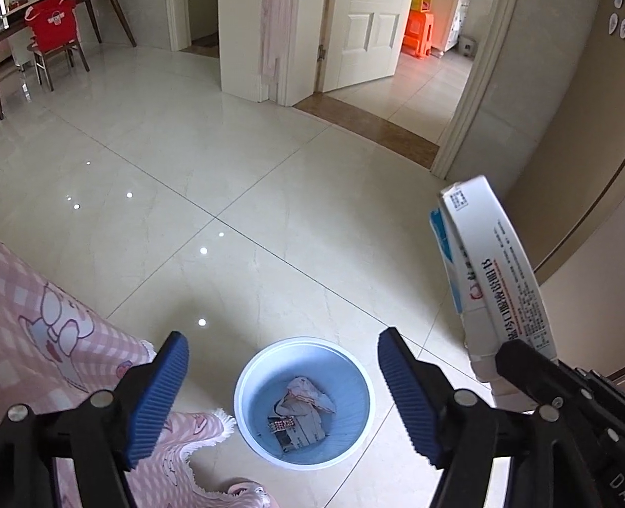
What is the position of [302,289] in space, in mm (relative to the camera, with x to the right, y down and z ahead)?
(-27, 102, 912)

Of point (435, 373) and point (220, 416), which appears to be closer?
point (435, 373)

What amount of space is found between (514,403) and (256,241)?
920 mm

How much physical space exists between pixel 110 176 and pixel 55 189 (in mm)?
286

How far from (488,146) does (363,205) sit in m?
0.595

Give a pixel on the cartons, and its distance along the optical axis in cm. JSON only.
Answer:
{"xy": [499, 279], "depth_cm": 12.1}

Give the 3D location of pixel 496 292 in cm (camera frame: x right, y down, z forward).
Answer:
(8.1, 1.7, 12.2)

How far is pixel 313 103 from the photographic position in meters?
1.568

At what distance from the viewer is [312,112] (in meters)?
1.502

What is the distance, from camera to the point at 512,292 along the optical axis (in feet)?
0.392

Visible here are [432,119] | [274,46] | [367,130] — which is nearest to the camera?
[274,46]

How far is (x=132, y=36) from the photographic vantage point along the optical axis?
2009mm

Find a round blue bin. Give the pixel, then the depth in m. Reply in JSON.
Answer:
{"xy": [351, 403], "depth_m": 0.578}

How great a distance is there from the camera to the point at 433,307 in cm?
93.4

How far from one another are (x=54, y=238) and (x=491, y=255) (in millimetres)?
1269

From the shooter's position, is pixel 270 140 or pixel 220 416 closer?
pixel 220 416

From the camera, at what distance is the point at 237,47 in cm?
130.4

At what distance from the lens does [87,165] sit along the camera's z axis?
1114 millimetres

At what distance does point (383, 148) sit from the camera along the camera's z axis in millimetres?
1385

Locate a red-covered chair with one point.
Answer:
[53,25]
